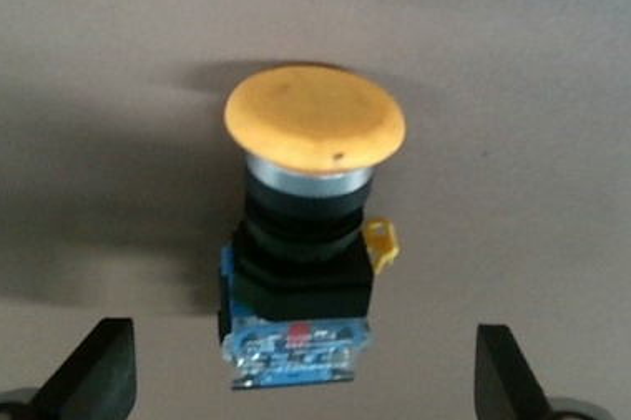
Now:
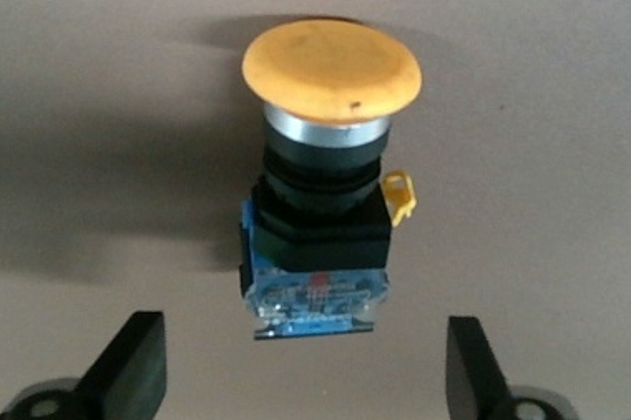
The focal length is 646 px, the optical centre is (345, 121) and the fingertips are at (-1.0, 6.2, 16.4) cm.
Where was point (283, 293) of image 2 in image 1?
[262, 342]
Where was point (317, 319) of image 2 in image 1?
[297, 369]
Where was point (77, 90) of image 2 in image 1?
[55, 132]
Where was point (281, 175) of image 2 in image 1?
[262, 223]
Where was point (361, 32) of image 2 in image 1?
[345, 79]
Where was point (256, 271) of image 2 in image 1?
[235, 320]
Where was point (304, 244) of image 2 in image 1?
[284, 293]
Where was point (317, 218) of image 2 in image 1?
[298, 267]
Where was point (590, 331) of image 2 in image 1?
[573, 375]
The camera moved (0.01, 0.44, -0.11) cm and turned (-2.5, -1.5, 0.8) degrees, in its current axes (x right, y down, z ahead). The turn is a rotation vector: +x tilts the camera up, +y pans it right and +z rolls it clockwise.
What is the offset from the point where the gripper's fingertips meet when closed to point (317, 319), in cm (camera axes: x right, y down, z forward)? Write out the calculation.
In image 1: (297, 369)
Lens distortion: small
Corrected for the turn = (297, 369) rotated by (2.5, 1.5, -0.8) degrees = (318, 337)
Parallax in y = 337 - 319 = 18 px
Pixels from centre = 337 - 121 = 216 px
Depth = (focal length * move down - pixels from centre * move ahead) / parallax = (646 * 0.44 - 216 * (-0.11)) / 18 = (284.24 - (-23.76)) / 18 = 308 / 18 = 17.1 cm
Right of the camera = (x - centre x) * depth / focal length = (317 - 345) * 17.1 / 646 = -0.7 cm
Down from the camera = (y - centre y) * depth / focal length = (319 - 121) * 17.1 / 646 = 5.2 cm
Offset = (right, down, depth) - fingertips = (-0.7, 5.2, 17.1) - (-1.0, 6.2, 16.4) = (0.3, -1.0, 0.7) cm
If I closed now, would that point be between the fingertips? maybe
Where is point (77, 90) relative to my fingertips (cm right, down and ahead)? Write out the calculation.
In image 1: (55, 132)
Lens distortion: small
Corrected for the turn = (55, 132) rotated by (2.5, 1.5, -0.8) degrees = (75, 108)
Parallax in y = 108 - 90 = 18 px
Pixels from centre = 108 - 121 = -13 px
Depth = (focal length * move down - pixels from centre * move ahead) / parallax = (646 * 0.44 - (-13) * (-0.11)) / 18 = (284.24 - 1.43) / 18 = 282.81 / 18 = 15.7 cm
Right of the camera = (x - centre x) * depth / focal length = (77 - 345) * 15.7 / 646 = -6.5 cm
Down from the camera = (y - centre y) * depth / focal length = (90 - 121) * 15.7 / 646 = -0.8 cm
Offset = (right, down, depth) - fingertips = (-6.5, -0.8, 15.7) - (-1.0, 6.2, 16.4) = (-5.5, -7.0, -0.7) cm
If I closed now, would that point be between the fingertips? no
